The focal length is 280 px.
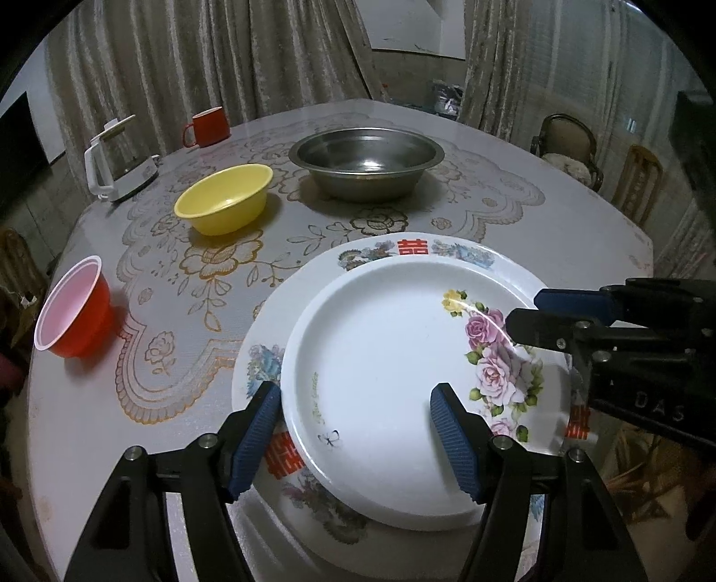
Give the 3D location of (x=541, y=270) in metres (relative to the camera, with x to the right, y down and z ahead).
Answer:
(0.169, -0.039, 0.208)

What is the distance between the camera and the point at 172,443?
0.429 feet

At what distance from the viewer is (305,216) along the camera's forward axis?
26.3 cm

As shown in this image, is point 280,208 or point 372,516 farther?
point 280,208

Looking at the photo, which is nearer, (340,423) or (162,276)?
(340,423)

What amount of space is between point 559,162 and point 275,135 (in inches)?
74.00

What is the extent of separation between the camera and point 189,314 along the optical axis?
0.193 metres

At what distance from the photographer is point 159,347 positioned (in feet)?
0.572

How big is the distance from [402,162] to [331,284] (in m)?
0.242

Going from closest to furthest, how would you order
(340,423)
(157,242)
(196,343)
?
(340,423)
(196,343)
(157,242)

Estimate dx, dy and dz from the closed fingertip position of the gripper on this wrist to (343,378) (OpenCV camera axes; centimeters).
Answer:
(-0.6, -0.3, 0.3)

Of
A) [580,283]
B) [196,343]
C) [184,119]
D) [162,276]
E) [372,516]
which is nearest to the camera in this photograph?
[372,516]

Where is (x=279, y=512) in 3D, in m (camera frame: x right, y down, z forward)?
(-0.032, 0.083, 0.089)

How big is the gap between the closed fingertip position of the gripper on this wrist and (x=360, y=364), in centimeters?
1.2

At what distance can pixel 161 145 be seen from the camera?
44.20 inches

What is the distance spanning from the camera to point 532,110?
4.617 feet

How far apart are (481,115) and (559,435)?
2614 millimetres

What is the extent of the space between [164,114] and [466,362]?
1898 millimetres

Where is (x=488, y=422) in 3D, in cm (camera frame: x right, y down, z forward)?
(6.7, 5.5, 11.9)

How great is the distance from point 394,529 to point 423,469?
0.031m

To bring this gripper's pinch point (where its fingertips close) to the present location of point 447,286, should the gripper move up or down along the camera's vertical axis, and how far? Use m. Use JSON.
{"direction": "up", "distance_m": 0.051}

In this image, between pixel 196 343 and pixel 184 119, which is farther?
pixel 184 119

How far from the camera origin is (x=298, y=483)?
0.313 ft

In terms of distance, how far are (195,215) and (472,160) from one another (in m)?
0.392

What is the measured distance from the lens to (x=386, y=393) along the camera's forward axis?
131 mm

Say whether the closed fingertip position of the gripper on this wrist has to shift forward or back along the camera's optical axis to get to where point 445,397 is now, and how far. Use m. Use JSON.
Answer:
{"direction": "back", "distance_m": 0.028}

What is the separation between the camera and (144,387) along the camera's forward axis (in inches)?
6.05
